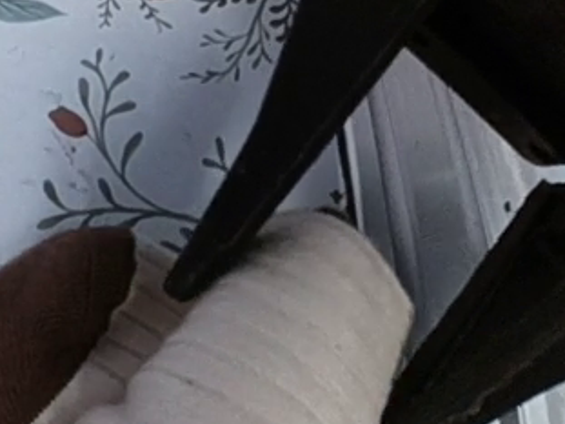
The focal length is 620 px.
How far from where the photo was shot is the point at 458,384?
100mm

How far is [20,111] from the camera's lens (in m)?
0.14

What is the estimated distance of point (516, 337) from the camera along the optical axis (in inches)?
3.80

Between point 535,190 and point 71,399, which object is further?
point 535,190

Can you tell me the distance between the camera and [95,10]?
6.67 inches

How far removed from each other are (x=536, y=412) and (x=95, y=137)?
0.14m

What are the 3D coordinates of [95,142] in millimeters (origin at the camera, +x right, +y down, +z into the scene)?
(-46, -17, 147)

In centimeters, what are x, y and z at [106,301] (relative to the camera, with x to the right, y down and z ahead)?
(-3.3, 1.7, 11.2)

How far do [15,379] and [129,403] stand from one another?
0.02 meters

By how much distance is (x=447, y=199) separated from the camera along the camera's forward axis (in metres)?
0.19

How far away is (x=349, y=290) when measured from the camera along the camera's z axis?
0.342ft

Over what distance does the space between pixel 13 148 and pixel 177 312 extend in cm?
5.8

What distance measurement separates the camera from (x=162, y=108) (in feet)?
0.53

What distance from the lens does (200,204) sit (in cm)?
15.1

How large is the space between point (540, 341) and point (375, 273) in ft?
0.11

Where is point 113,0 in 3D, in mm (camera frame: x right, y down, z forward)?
(-50, -64, 174)

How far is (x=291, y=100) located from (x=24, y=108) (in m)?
0.08

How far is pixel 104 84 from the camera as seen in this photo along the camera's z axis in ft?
0.52

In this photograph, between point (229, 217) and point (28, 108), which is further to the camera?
point (28, 108)

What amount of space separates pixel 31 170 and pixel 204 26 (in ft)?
0.25

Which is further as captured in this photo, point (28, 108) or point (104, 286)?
point (28, 108)
